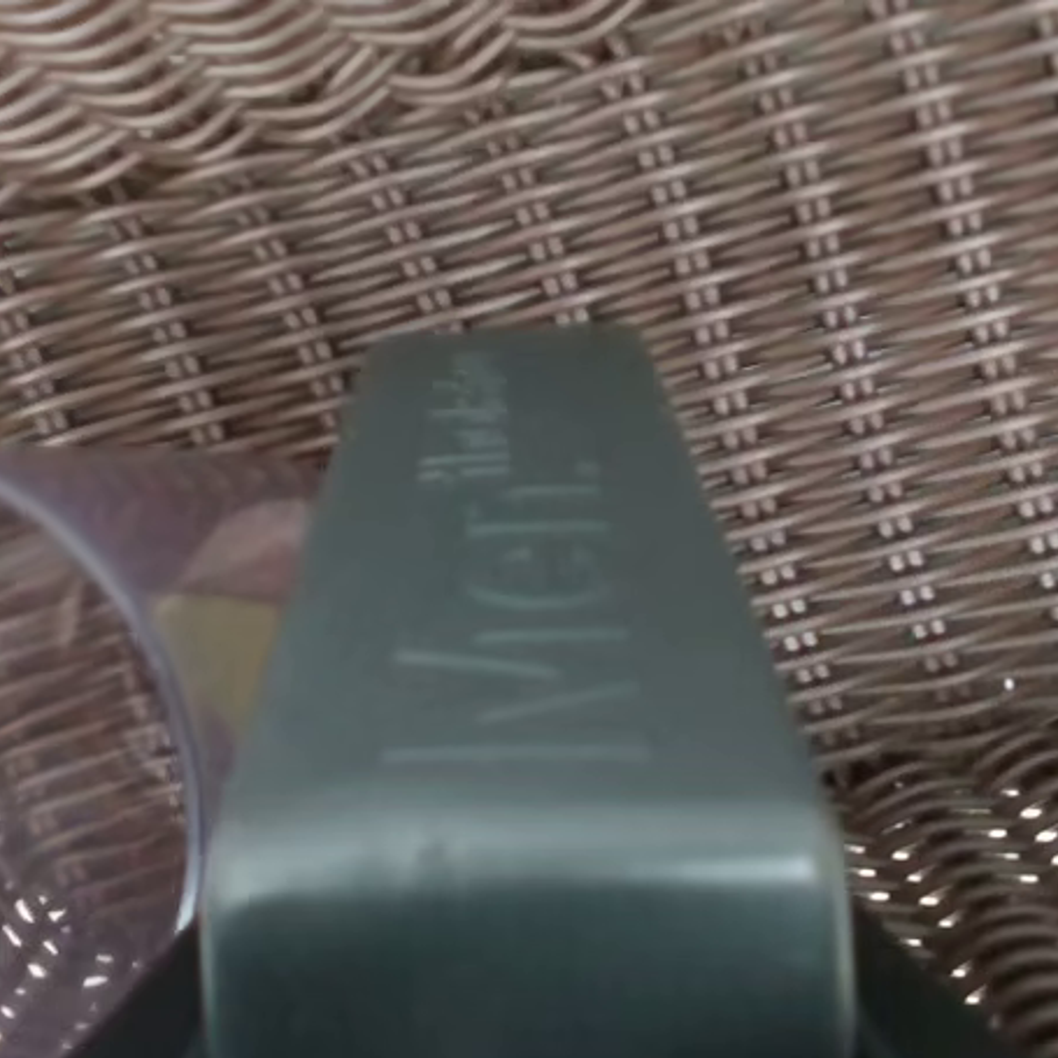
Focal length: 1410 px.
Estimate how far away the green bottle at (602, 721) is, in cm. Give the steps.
Physical size ≈ 3.2 cm
Edges: (254, 721), (791, 721)
Apparent size = 791 - 254 = 537 px
Distance from the camera = focal length · physical size / apparent size = 1410 · 3.2 / 537 = 8.4 cm
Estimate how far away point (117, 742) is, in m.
0.238
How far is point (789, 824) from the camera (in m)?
0.077
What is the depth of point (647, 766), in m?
0.080
